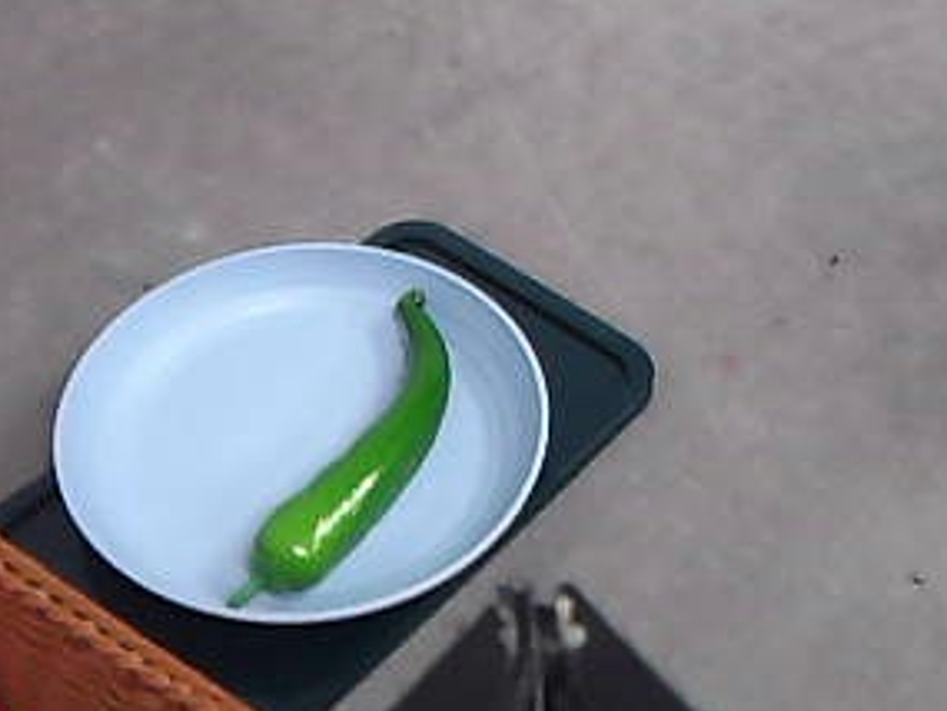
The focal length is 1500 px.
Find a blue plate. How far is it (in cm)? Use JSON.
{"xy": [244, 370], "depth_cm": 67.2}
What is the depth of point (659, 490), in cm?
63.2
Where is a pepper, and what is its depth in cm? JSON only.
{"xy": [327, 519], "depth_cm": 59.9}
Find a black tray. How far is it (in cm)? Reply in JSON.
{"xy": [290, 676], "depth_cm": 56.5}
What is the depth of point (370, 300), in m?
0.70
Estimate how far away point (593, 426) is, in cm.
65.1
